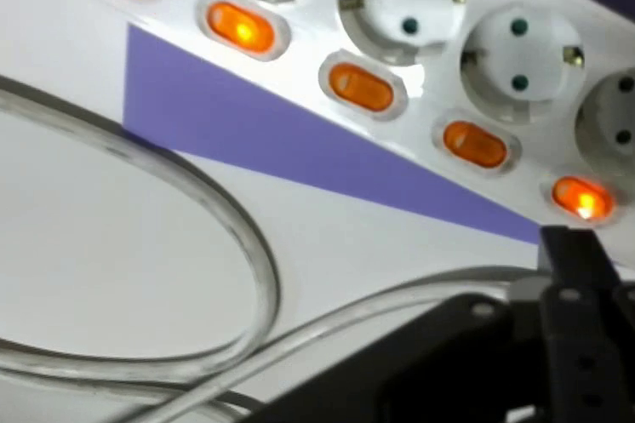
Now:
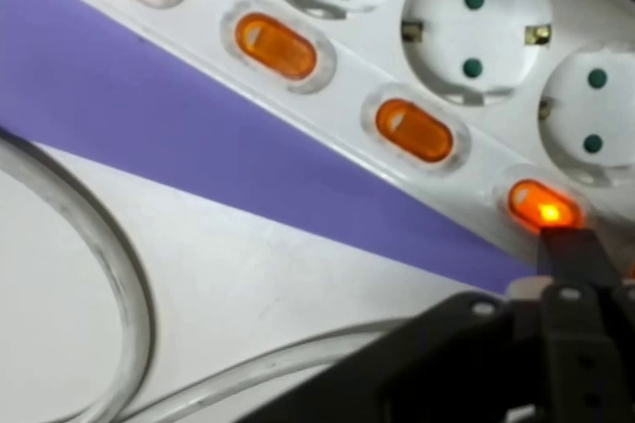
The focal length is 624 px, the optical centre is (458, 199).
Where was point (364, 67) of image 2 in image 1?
[431, 97]
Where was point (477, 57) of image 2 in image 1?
[523, 73]
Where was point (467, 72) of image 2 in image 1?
[516, 86]
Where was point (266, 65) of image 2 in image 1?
[353, 102]
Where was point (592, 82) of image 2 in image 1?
[622, 87]
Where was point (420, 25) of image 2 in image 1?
[475, 52]
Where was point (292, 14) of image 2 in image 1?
[372, 63]
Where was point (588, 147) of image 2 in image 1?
[620, 140]
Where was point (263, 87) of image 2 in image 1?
[353, 118]
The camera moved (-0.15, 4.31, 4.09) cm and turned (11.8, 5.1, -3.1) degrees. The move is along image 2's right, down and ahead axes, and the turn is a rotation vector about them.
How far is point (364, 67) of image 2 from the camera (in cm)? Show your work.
Same point in image 1: (431, 97)
Lens distortion: small
With the camera's turn undone = (431, 97) rotated by (-11.8, -5.1, 3.1) degrees = (378, 223)
Parallax in y = 223 - 67 = 156 px
Pixels from centre = 223 - 199 = 24 px
Depth = (focal length * move down - pixels from centre * move ahead) / parallax = (624 * 4.31 - 24 * 4.09) / 156 = (2689.44 - 98.16) / 156 = 2591.28 / 156 = 16.6 cm
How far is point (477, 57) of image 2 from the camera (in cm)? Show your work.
Same point in image 1: (523, 73)
Lens distortion: small
With the camera's turn undone = (523, 73) rotated by (-11.8, -5.1, 3.1) degrees = (469, 206)
Parallax in y = 206 - 57 = 149 px
Pixels from centre = 206 - 199 = 7 px
Depth = (focal length * move down - pixels from centre * move ahead) / parallax = (624 * 4.31 - 7 * 4.09) / 149 = (2689.44 - 28.63) / 149 = 2660.81 / 149 = 17.9 cm
